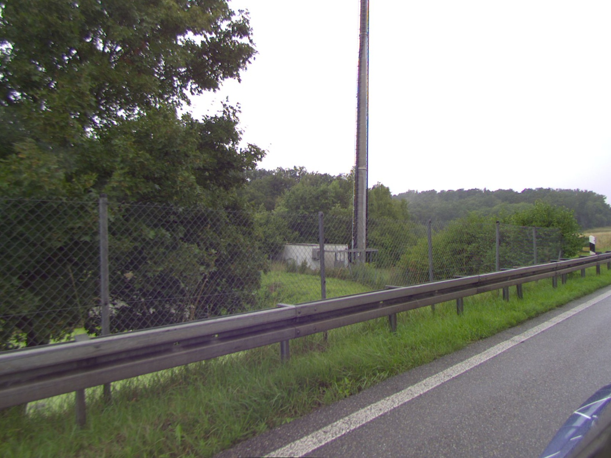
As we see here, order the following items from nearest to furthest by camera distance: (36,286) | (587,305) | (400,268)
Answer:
1. (36,286)
2. (587,305)
3. (400,268)

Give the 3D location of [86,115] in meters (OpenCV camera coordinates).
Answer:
(-2.83, -1.41, 4.71)

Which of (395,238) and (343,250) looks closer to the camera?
(343,250)

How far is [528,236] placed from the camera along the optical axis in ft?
45.5

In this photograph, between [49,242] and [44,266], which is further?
[44,266]

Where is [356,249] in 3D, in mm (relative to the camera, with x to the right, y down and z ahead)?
(5736, 2224, 43025)

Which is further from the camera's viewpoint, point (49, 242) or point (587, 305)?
point (587, 305)

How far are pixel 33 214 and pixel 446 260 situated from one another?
740 inches

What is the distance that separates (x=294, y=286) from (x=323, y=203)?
73.7 ft

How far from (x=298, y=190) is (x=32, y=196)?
5093 centimetres

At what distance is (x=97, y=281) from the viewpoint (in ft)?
13.7

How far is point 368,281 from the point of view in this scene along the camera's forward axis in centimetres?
3147

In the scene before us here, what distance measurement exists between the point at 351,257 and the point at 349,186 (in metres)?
13.4

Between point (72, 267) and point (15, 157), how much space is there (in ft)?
4.50

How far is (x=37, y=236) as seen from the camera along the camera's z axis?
133 inches

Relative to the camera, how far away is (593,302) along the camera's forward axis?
26.8ft

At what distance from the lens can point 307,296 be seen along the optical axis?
2619cm

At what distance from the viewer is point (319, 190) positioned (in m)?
52.7

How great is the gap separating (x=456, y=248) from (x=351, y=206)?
31.6 m

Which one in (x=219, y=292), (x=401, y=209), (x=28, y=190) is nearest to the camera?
(x=28, y=190)

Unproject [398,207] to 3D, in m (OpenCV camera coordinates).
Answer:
(17.70, -4.02, 73.44)

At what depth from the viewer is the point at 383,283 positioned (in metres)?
28.7

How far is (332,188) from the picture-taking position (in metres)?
57.6
